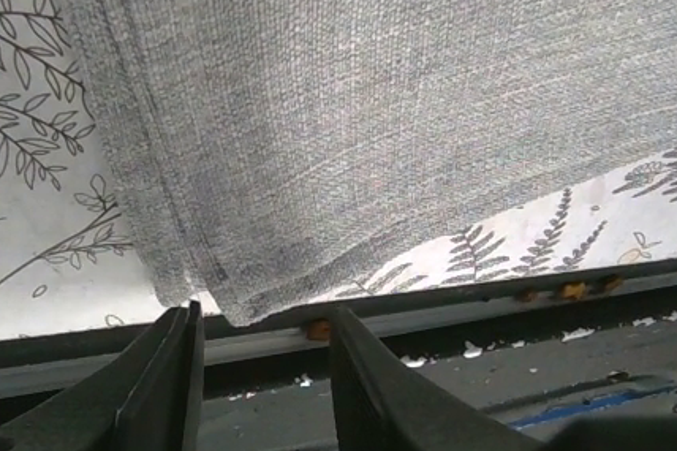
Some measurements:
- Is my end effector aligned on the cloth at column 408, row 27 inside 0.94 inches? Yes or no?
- No.
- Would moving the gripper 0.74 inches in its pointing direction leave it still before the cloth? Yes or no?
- Yes.
